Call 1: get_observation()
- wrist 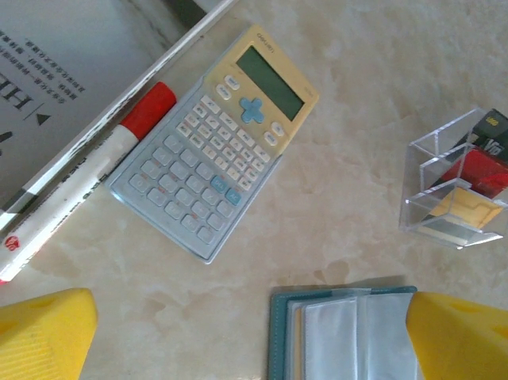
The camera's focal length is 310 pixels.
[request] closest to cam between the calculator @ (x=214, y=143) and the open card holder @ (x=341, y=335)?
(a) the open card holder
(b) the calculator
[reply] b
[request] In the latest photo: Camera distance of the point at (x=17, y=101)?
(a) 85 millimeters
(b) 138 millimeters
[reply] b
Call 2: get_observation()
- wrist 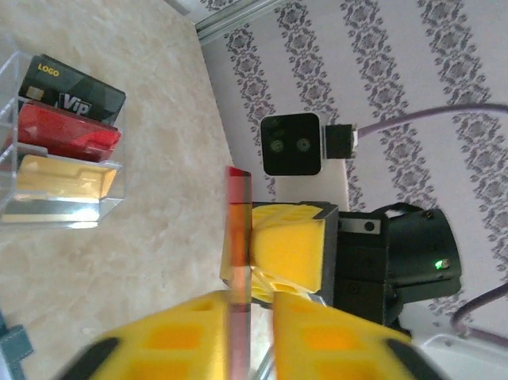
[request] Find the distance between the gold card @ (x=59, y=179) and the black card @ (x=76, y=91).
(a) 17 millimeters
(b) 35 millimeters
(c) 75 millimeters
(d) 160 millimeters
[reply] c
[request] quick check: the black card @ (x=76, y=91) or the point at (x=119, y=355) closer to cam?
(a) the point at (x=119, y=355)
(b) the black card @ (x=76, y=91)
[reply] a
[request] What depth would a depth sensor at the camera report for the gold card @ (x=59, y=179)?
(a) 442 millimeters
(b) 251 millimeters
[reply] b
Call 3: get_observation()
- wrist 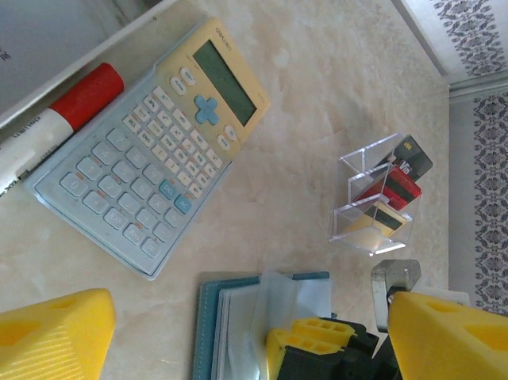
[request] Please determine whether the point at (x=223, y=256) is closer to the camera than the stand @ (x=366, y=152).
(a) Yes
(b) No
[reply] a
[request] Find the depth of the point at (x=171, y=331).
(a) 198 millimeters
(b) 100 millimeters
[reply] a
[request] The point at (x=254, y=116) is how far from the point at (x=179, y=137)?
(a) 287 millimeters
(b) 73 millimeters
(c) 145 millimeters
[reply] b
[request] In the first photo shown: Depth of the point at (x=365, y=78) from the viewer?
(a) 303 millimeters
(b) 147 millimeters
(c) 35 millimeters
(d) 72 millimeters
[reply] a
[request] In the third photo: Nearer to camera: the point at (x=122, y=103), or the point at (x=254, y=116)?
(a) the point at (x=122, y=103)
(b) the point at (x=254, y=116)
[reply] a
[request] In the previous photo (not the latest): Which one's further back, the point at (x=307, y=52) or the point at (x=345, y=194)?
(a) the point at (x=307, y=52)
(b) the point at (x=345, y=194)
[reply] a
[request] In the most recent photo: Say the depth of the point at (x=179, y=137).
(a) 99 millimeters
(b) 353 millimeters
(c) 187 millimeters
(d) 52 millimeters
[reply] c
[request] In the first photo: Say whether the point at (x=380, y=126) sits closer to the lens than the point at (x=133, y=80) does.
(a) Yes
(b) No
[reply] b
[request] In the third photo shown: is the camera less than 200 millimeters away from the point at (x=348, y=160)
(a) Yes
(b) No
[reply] b
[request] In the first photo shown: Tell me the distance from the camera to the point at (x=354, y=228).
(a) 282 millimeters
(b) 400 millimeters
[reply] a
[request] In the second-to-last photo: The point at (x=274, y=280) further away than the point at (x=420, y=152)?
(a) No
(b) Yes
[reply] a
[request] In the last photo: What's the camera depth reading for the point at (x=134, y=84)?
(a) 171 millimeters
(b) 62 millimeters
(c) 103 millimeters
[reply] a
